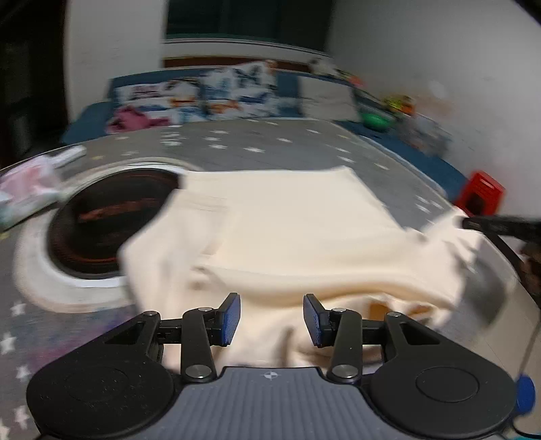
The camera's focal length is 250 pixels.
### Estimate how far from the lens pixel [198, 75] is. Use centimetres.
150.5 centimetres.

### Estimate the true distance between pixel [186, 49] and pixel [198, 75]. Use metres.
0.638 metres.

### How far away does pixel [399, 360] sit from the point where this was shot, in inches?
2.2 inches.

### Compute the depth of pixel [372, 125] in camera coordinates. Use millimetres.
1904 millimetres.

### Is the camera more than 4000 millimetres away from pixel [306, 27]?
No.

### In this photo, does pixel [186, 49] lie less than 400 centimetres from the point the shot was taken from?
Yes.

